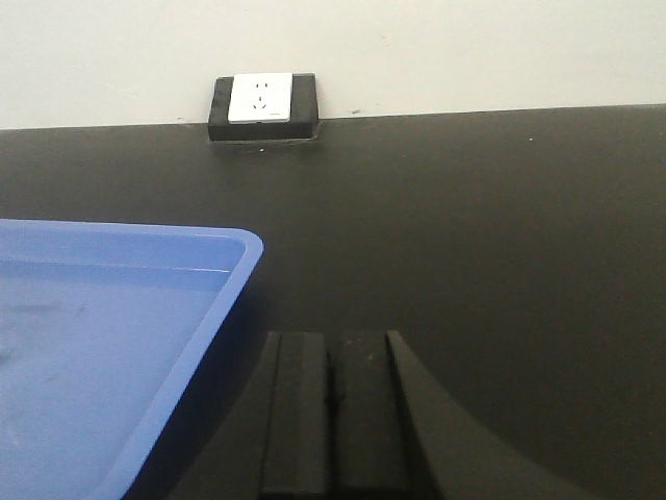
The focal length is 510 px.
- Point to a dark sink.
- I don't see a dark sink.
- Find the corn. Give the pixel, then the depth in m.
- I can't spot any corn.
